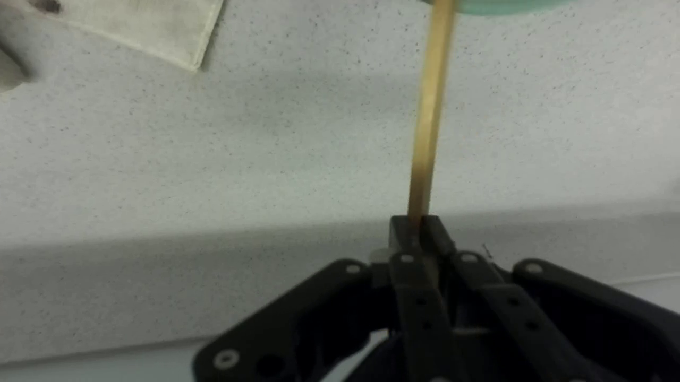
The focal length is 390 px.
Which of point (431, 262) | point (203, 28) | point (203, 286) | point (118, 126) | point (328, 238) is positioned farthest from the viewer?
point (328, 238)

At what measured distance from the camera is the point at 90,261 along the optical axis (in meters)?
0.41

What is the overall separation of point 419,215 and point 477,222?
0.39 m

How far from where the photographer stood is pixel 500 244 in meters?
0.52

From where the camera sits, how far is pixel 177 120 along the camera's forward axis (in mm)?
286

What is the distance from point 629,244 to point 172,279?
61.0 cm

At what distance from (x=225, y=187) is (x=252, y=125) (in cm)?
8.4

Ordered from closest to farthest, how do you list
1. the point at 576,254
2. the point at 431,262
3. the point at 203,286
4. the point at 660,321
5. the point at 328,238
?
the point at 660,321, the point at 431,262, the point at 203,286, the point at 328,238, the point at 576,254

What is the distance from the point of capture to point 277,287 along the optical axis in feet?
1.42

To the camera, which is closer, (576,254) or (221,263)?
(221,263)

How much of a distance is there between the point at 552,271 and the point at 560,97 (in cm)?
28.7

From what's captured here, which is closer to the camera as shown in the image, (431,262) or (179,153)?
(431,262)

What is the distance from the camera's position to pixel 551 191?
0.50 metres

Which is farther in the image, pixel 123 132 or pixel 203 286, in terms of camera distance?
pixel 203 286

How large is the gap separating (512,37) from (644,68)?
0.487 ft

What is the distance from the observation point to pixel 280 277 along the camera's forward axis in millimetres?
440

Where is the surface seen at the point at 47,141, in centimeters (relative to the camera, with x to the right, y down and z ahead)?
(-21.2, -3.6, 28.1)

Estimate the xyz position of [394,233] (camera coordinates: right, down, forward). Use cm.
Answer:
(2.1, 1.6, 15.2)

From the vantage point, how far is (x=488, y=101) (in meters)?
0.33

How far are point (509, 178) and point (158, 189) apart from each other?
37.2cm

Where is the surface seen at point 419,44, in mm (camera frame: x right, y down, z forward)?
(55, -103, 272)

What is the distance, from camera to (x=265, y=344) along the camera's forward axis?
0.09m

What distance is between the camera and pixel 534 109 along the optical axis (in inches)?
13.93
